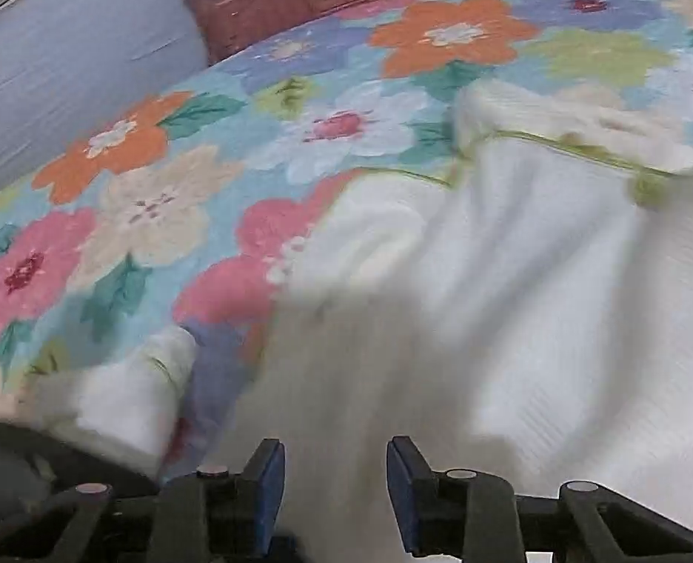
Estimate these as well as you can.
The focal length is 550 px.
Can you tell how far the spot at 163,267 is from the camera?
37.2 cm
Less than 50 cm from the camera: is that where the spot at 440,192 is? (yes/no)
Yes
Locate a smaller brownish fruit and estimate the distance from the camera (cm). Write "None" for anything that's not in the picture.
None
